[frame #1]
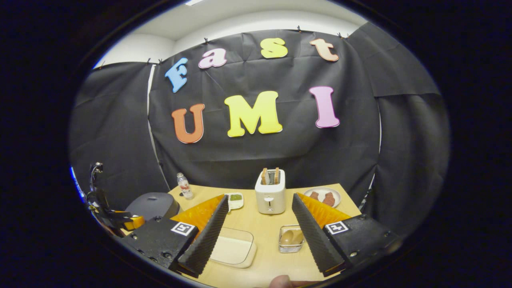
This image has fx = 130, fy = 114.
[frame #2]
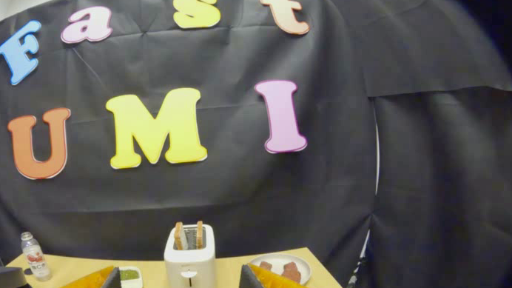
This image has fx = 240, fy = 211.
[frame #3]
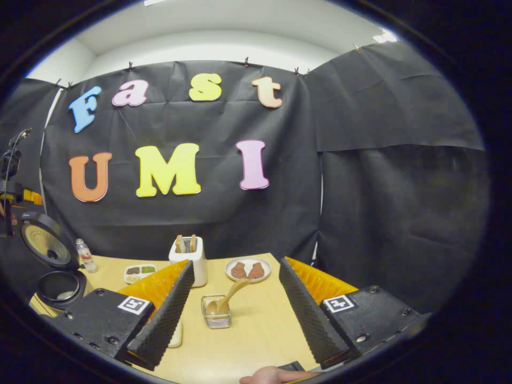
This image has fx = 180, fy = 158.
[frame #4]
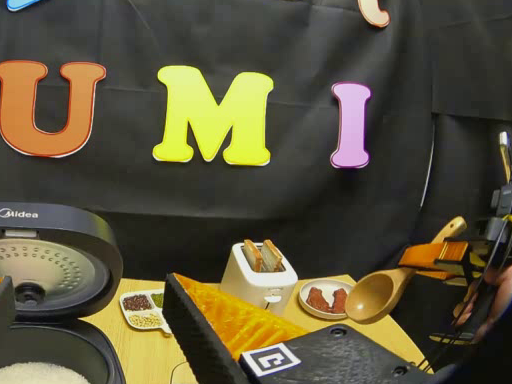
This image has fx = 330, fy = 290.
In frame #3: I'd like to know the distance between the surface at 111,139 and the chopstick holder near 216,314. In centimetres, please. 105.0 centimetres
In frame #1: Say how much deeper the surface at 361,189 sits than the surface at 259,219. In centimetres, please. 24.9 centimetres
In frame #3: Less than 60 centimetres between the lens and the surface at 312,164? No
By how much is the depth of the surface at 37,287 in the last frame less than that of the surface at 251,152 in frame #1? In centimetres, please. 51.1 centimetres
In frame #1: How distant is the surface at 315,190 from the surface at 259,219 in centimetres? 34.1 centimetres
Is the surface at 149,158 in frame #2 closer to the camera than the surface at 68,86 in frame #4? No
